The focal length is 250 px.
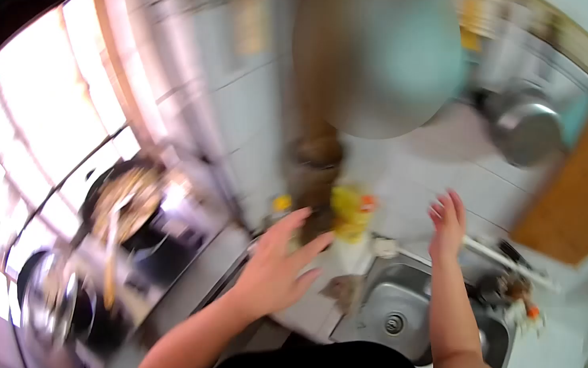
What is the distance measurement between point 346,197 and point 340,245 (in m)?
0.22

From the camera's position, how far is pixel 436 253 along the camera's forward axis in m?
0.38

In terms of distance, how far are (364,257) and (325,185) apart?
38.4 centimetres

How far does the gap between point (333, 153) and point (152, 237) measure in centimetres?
58.5

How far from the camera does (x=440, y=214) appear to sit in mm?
434

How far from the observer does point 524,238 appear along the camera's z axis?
482 mm

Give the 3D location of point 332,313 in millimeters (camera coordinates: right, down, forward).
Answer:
(122, 420, 713)

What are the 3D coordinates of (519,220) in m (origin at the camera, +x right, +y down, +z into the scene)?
(0.654, 0.103, 0.483)

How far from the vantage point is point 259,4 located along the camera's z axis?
36.1 centimetres

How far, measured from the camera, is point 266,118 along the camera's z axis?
552mm

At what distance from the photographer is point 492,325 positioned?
615 mm

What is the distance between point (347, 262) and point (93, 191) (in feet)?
3.07

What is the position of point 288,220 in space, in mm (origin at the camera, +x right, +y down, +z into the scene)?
(-7, 47, 317)

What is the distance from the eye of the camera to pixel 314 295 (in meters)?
0.74

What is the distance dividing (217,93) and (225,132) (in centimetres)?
8.5

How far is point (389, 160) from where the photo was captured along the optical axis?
57.4cm

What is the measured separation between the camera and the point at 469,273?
0.63 metres
